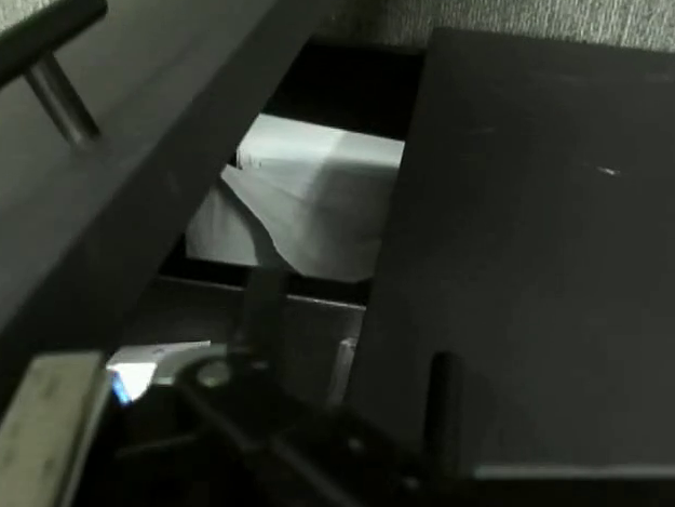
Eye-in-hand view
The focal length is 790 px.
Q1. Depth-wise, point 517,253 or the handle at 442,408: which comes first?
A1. handle at 442,408

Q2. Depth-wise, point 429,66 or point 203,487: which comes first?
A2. point 203,487

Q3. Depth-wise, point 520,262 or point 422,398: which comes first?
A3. point 422,398

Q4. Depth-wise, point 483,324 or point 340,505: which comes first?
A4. point 340,505

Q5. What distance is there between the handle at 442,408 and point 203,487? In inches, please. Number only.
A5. 7.0

